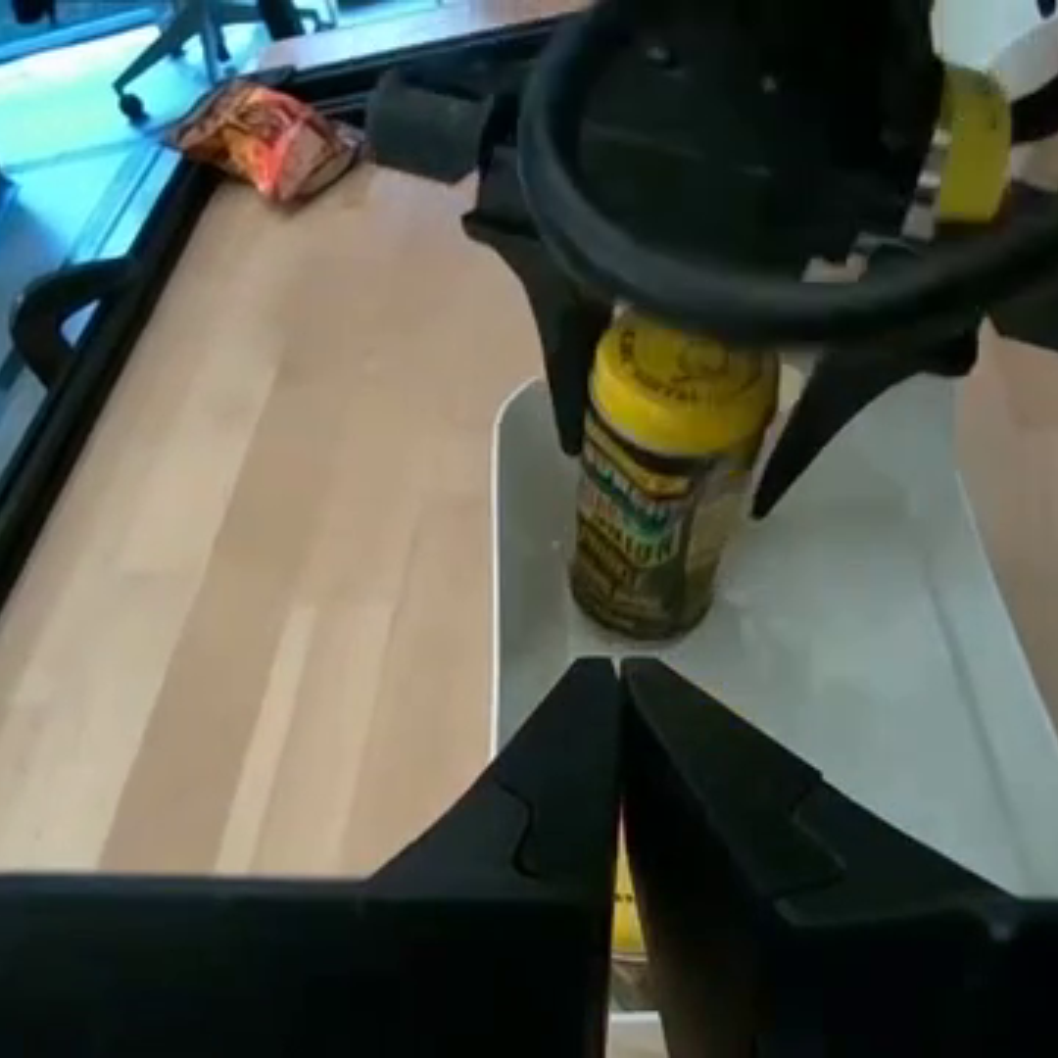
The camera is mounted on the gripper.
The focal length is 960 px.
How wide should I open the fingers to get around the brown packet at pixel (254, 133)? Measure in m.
0.058 m

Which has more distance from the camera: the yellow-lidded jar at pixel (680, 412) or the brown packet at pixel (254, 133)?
The brown packet

